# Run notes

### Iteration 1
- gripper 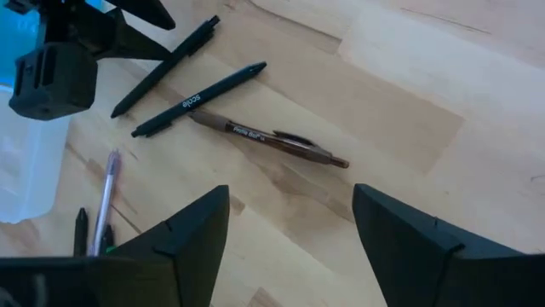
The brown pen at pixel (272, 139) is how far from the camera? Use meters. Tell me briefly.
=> The camera is 0.212 metres from the brown pen at pixel (272, 139).
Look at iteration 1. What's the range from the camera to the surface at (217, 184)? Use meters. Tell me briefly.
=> The surface at (217, 184) sits about 0.231 metres away.

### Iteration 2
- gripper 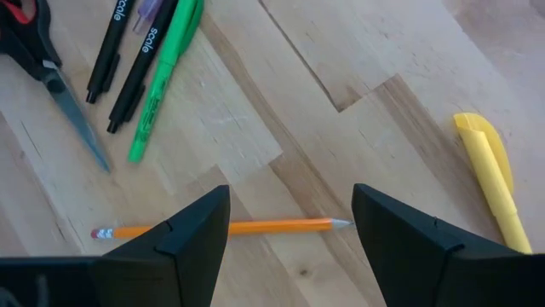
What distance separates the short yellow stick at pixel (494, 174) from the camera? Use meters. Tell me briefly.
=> About 0.157 metres from the camera.
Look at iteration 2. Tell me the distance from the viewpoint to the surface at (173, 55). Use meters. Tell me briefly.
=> The camera is 0.193 metres from the surface at (173, 55).

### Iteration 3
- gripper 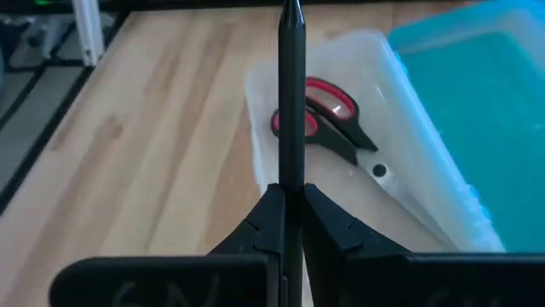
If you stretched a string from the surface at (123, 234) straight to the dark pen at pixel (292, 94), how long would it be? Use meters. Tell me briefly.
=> My estimate is 0.235 metres.
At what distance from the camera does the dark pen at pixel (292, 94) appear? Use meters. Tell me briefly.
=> It's about 0.093 metres away.

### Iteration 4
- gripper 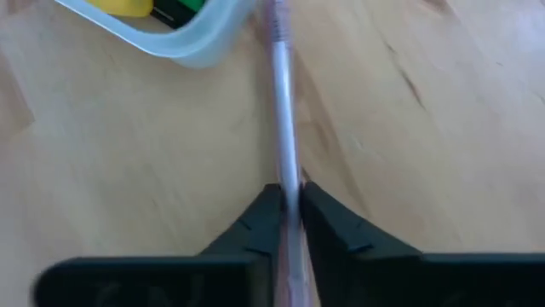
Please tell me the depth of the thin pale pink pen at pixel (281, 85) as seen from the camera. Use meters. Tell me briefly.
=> About 0.081 metres.
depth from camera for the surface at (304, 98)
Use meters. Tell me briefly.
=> The camera is 0.081 metres from the surface at (304, 98).
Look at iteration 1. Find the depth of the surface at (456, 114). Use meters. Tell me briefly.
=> I'd say 0.173 metres.
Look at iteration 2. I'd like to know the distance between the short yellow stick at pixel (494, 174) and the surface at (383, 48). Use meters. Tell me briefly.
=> Close to 0.098 metres.
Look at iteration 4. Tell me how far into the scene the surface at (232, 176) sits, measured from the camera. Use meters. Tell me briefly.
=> The depth is 0.081 metres.
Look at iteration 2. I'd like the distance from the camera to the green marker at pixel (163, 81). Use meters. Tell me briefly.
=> The camera is 0.195 metres from the green marker at pixel (163, 81).
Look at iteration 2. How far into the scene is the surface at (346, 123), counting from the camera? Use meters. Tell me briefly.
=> It's 0.177 metres away.
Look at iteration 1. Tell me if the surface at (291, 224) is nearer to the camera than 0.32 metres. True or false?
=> true
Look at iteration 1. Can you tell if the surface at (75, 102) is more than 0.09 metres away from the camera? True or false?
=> true
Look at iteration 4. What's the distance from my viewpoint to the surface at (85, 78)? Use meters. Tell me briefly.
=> About 0.080 metres from the camera.
